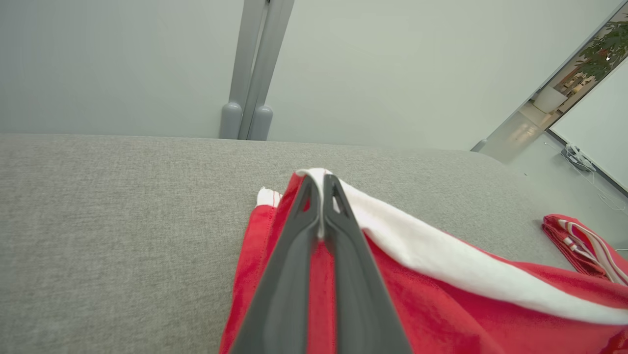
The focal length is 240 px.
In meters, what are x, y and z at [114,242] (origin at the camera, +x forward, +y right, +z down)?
(0.130, -0.111, 0.041)

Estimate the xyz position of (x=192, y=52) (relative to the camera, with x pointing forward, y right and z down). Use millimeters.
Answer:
(401, -204, -197)

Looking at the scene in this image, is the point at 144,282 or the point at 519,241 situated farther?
the point at 519,241

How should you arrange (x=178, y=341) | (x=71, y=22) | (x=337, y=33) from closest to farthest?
(x=178, y=341), (x=71, y=22), (x=337, y=33)

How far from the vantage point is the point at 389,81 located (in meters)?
0.59

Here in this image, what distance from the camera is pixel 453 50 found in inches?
23.09

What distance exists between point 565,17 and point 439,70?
41.4 centimetres

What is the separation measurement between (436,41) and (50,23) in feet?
2.30

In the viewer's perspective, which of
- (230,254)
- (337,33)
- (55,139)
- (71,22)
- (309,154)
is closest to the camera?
(230,254)

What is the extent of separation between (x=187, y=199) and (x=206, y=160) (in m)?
0.05

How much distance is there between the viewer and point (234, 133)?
54.2 centimetres

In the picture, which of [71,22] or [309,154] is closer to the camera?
[309,154]

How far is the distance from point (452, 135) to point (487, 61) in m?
0.29

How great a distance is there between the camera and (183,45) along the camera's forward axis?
1.278 feet

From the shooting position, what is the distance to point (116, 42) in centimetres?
35.3

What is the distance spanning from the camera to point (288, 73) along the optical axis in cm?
49.0

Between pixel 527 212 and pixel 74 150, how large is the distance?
543 millimetres

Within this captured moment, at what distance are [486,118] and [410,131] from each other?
348 millimetres

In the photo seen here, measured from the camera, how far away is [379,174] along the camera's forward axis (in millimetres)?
280

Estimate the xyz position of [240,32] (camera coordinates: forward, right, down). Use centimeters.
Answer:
(40.6, -12.3, -23.2)

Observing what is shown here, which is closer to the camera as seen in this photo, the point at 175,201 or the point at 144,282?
the point at 144,282

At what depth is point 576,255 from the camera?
0.30 m

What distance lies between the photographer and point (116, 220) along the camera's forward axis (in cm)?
13.9
